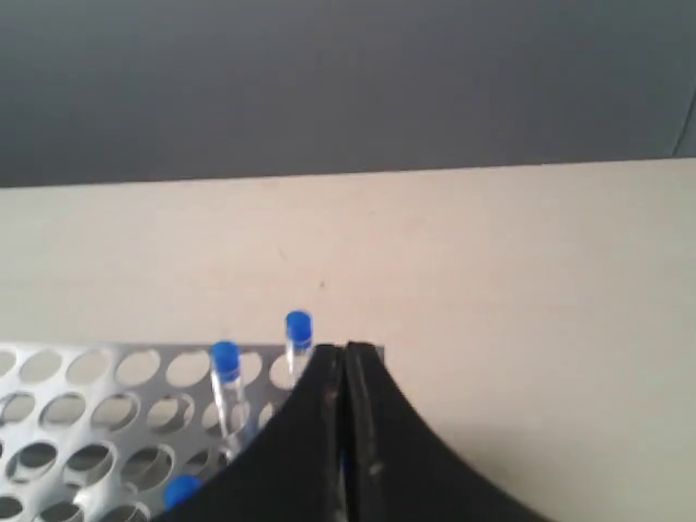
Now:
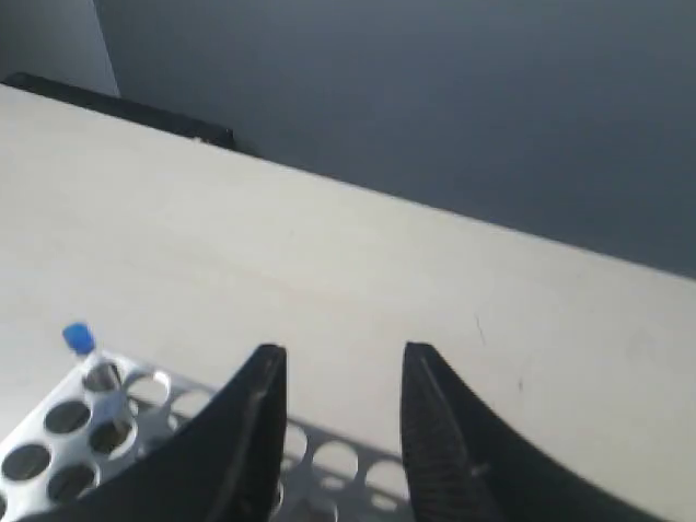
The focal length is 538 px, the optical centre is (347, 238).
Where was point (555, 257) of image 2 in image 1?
[341, 186]
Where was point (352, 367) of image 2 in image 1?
[169, 320]
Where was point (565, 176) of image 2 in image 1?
[360, 138]
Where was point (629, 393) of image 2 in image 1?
[410, 260]
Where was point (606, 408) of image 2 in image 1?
[393, 277]
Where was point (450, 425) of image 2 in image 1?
on the gripper
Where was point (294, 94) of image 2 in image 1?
[94, 134]
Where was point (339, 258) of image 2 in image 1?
[146, 242]
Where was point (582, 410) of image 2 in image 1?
[374, 285]
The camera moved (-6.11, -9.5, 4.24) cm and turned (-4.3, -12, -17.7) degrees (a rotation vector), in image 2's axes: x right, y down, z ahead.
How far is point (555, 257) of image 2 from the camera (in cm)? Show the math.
In image 1: (341, 186)
Lens distortion: small
Without the rotation = (341, 186) rotated by (4.3, 12, 17.7) degrees = (477, 162)
Parallax in y = 162 − 257 = -95 px
Pixels from centre = 162 − 238 = -76 px
Depth = (focal length × move down − pixels from centre × move ahead) ÷ parallax = (538 × (-9.5) − (-76) × 4.24) ÷ (-95) = (-5111 − (-322.24)) ÷ (-95) = -4788.76 ÷ (-95) = 50.4 cm
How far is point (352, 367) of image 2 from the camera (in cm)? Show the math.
In image 1: (169, 320)
Lens distortion: small
Without the rotation = (169, 320) rotated by (4.3, 12, 17.7) degrees = (277, 239)
Parallax in y = 239 − 367 = -128 px
Pixels from centre = 239 − 238 = 1 px
Depth = (focal length × move down − pixels from centre × move ahead) ÷ parallax = (538 × (-9.5) − 1 × 4.24) ÷ (-128) = (-5111 − 4.24) ÷ (-128) = -5115.24 ÷ (-128) = 40.0 cm
